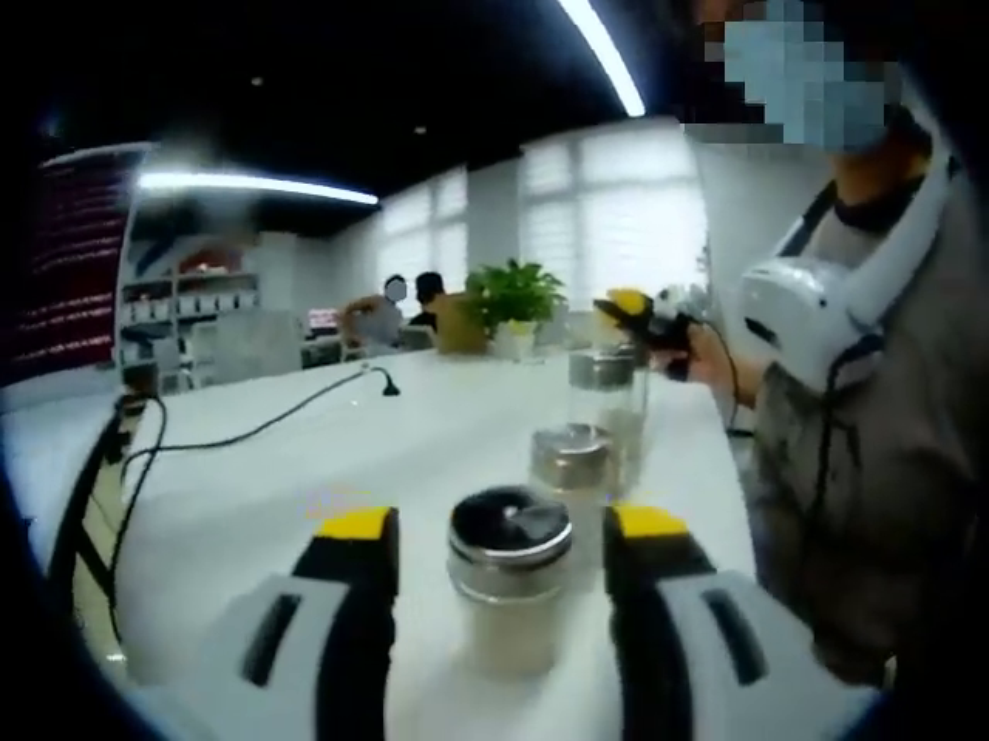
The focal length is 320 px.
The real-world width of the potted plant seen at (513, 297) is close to 335 millimeters.
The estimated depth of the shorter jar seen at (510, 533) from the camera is 92 millimeters.
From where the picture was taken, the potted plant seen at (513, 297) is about 1140 millimeters away.
